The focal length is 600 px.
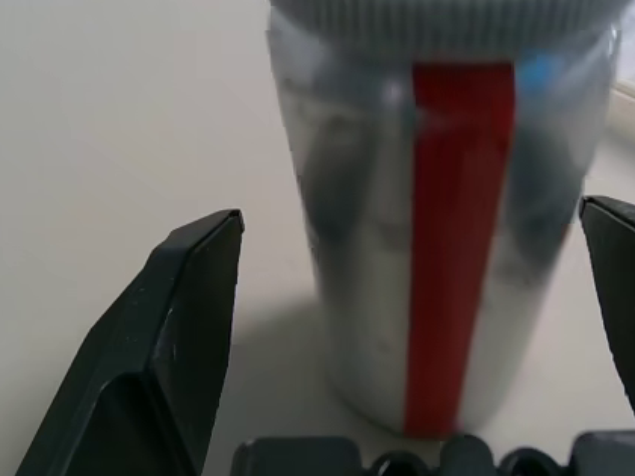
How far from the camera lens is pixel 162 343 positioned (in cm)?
8.3

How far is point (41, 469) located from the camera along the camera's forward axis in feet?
0.226

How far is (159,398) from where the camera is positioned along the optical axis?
0.080 m

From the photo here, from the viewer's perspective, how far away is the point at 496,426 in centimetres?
14.8

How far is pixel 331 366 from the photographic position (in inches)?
5.95

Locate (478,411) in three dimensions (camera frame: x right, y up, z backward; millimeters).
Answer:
(39, -42, -142)

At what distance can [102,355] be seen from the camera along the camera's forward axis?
0.080 m

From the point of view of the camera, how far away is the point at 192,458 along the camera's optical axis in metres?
0.086

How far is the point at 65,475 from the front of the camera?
0.222 ft

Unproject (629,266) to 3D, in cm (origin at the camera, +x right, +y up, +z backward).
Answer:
(5.5, -0.5, -10.0)

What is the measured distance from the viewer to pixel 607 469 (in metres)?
0.061
